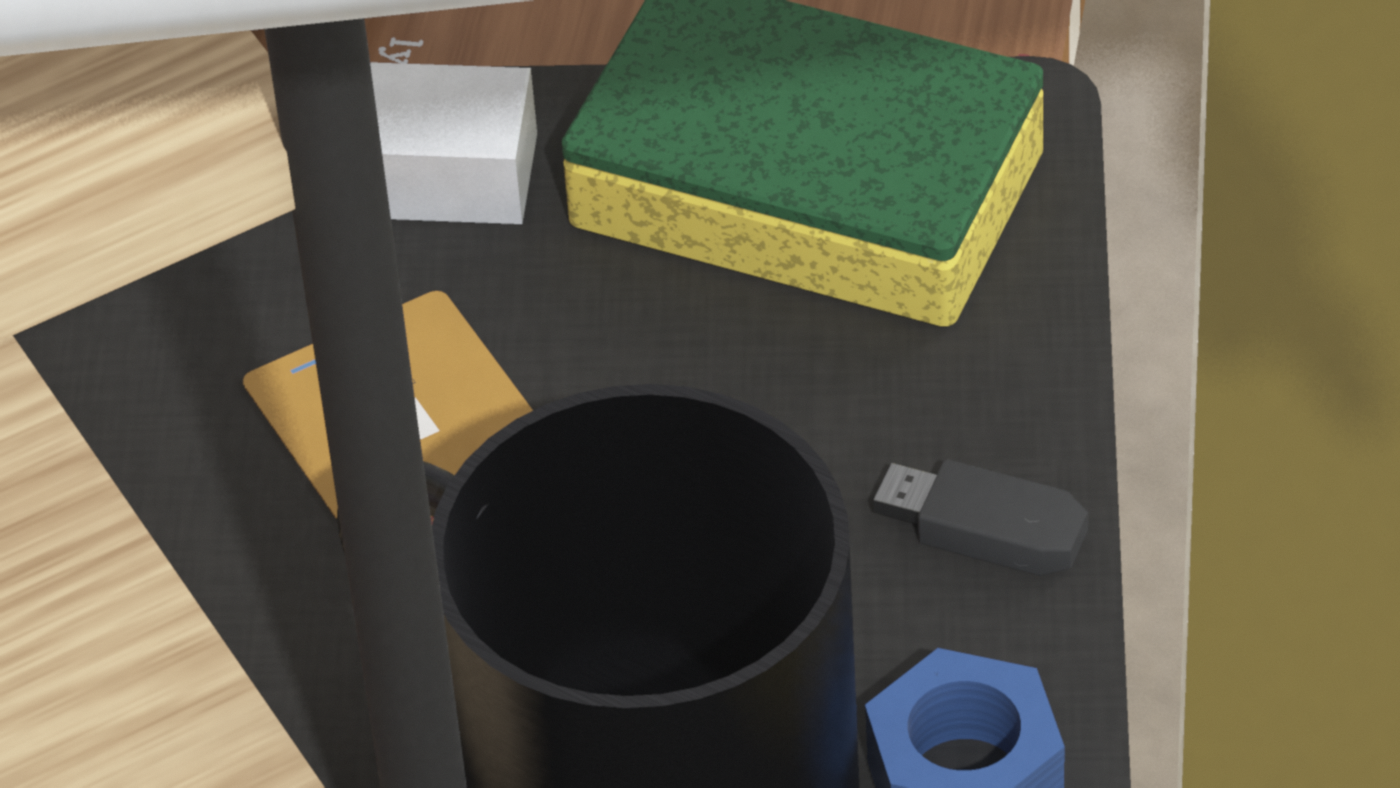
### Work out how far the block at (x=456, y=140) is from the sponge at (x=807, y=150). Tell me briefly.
Around 8.5 centimetres.

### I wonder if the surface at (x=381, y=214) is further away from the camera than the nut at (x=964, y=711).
No

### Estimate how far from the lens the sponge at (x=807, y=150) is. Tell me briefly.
Maybe 122.8 centimetres.

